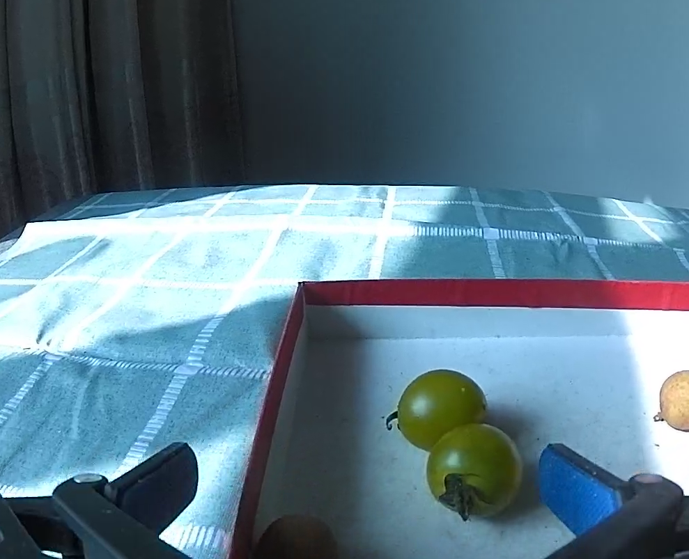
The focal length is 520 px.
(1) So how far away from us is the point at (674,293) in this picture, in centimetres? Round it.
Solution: 27 centimetres, roughly.
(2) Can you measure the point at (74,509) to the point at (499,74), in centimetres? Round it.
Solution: 109 centimetres or so.
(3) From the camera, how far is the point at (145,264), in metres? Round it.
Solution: It's 0.40 metres away.
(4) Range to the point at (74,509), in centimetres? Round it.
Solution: Roughly 8 centimetres from the viewpoint.
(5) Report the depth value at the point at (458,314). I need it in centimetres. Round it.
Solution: The depth is 28 centimetres.
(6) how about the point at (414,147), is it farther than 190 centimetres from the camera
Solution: No.
